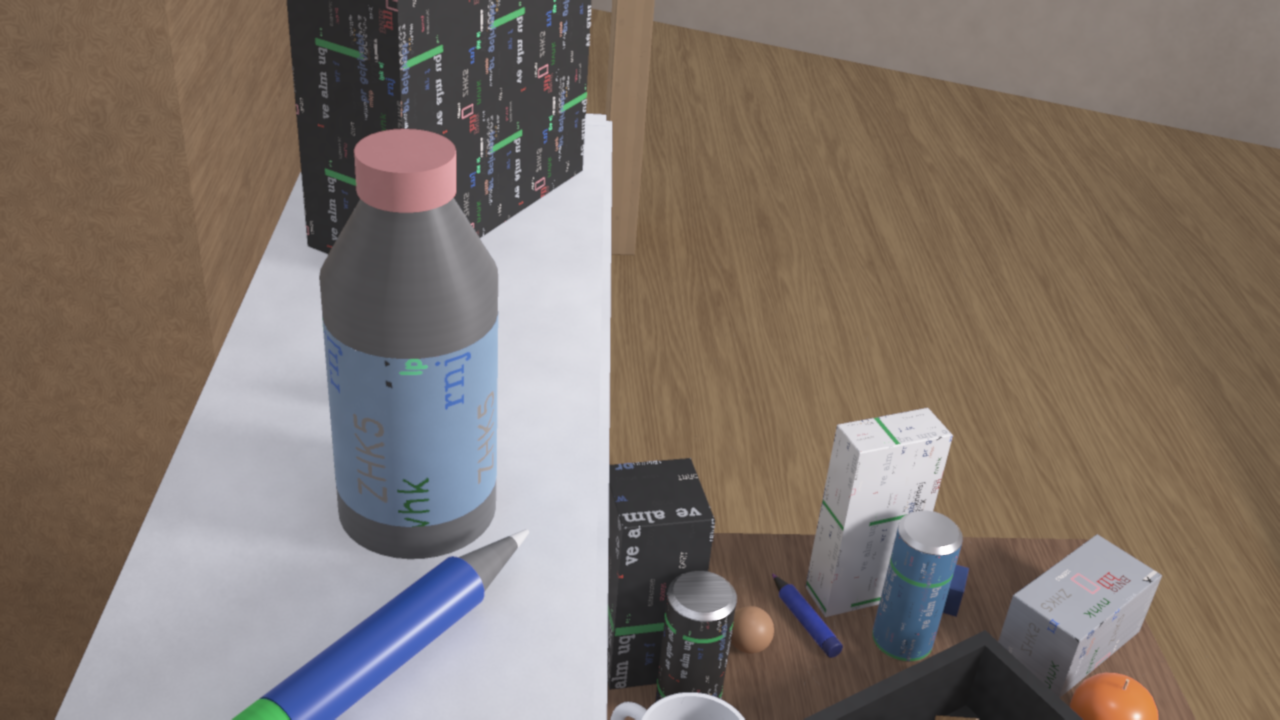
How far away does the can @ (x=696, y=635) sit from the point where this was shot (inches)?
39 inches
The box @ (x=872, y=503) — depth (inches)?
43 inches
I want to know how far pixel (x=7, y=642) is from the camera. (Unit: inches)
71 inches
